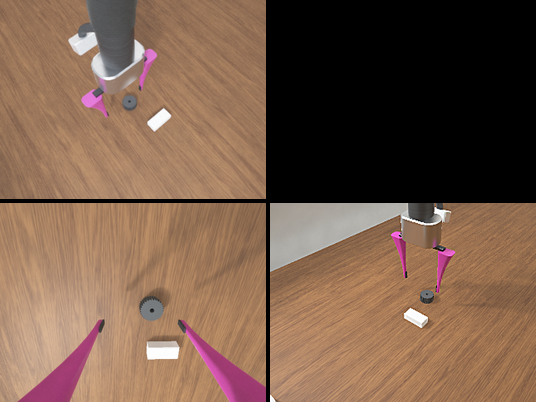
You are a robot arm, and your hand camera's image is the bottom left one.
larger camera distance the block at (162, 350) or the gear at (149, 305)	The block
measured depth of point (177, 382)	23 centimetres
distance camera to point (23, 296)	17 centimetres
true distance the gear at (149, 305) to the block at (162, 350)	8 centimetres
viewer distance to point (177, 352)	19 centimetres
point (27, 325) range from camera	19 centimetres
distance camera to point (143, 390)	24 centimetres
